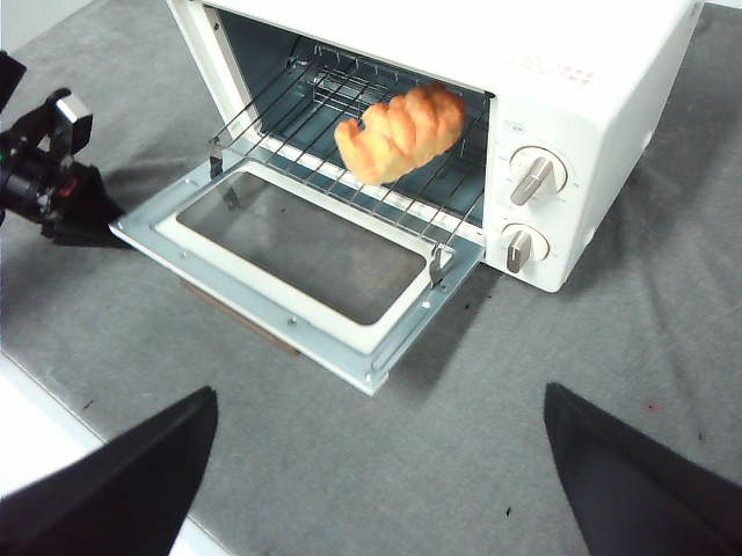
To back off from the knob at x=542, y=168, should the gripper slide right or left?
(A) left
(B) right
A
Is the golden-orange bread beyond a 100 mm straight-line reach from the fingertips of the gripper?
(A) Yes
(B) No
A
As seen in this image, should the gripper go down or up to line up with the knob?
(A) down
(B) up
B
